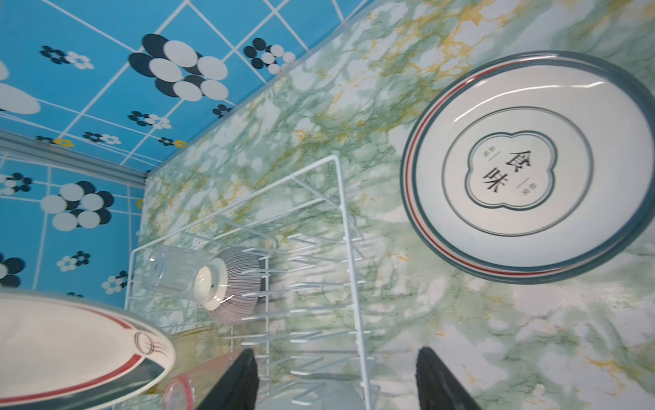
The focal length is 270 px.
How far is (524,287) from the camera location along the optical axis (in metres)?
0.236

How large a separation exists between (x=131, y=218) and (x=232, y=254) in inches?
25.45

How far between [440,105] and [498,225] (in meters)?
0.131

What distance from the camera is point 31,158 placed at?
703 mm

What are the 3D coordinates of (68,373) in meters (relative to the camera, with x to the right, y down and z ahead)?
(-0.187, 0.114, 0.198)

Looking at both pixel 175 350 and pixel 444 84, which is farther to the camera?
pixel 444 84

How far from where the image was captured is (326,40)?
0.489 meters

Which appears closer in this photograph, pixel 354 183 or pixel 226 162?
pixel 354 183

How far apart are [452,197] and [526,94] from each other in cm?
11.3

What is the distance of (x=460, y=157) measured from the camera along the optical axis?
275 mm

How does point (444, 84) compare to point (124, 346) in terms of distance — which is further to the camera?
point (444, 84)

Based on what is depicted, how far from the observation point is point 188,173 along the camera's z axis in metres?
0.678

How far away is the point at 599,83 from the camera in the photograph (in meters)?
0.211

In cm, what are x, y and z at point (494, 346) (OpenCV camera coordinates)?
(15.4, 12.2, 24.0)

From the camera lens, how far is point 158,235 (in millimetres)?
706

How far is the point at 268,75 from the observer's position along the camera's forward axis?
57.3 centimetres

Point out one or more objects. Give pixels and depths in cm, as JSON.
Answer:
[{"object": "printed plate", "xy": [532, 171], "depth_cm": 23.5}]

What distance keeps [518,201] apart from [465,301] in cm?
10.2
